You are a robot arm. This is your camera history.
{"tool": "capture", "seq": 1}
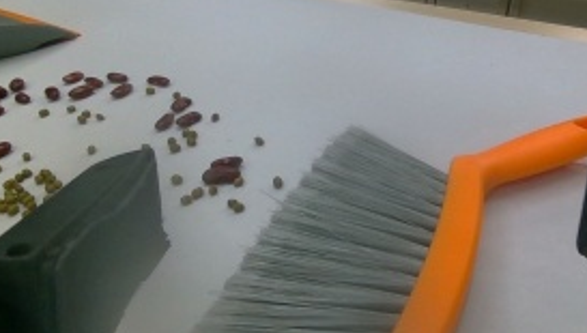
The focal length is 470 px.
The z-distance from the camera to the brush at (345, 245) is 0.191 metres.
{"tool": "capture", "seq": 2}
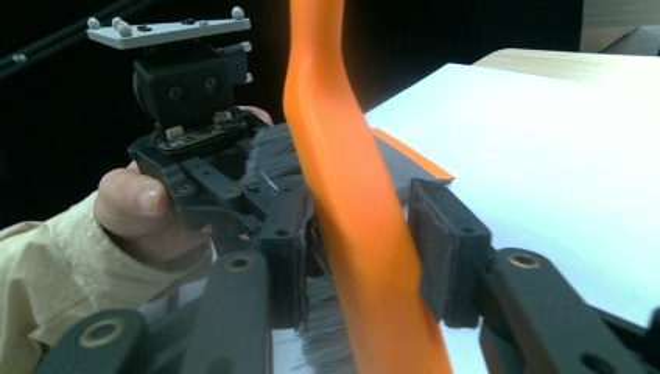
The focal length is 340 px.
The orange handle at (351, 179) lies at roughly 0.086 metres from the camera.
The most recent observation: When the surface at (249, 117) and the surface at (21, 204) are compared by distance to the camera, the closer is the surface at (249, 117).
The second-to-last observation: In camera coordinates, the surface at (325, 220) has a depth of 0.203 metres.
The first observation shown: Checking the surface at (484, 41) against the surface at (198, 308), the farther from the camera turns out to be the surface at (484, 41).
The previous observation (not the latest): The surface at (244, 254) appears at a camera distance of 0.190 metres.
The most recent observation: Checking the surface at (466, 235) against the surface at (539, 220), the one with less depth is the surface at (466, 235).
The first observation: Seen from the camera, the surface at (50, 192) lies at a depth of 0.227 metres.
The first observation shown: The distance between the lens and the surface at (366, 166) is 0.234 metres.
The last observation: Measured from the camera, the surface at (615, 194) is 0.244 metres away.
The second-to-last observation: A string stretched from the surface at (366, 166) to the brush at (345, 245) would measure 0.056 metres.
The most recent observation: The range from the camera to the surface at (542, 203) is 0.264 metres.
